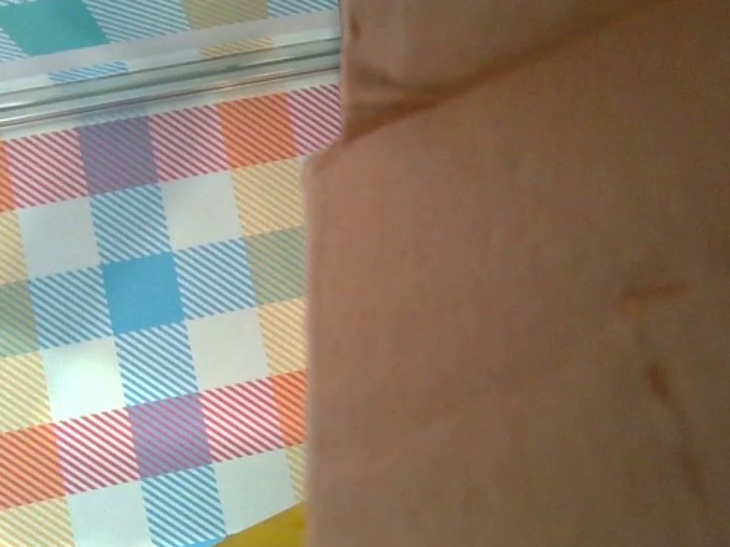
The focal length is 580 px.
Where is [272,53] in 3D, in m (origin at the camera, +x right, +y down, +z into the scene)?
(-0.114, -0.269, 0.721)

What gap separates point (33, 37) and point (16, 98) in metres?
0.119

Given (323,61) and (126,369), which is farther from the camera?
(323,61)

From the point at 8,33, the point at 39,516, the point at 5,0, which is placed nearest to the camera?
the point at 5,0

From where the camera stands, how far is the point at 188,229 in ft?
2.338

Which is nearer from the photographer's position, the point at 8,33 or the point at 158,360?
the point at 8,33

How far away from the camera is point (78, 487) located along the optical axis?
2.160 feet

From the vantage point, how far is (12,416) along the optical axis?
2.173ft

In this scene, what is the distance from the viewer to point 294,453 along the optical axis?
687 mm

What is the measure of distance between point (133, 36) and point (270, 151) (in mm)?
196

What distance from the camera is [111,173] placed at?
71.3 cm

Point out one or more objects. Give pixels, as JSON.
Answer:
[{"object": "box panel", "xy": [569, 332]}]

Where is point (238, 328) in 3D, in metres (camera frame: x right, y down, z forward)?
(-0.154, 0.067, 0.702)

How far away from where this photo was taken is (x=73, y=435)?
66.6 centimetres

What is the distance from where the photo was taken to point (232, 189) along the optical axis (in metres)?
0.724

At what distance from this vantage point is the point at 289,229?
724mm

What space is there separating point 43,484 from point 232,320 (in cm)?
29.0

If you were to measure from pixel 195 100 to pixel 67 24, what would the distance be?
0.172 m
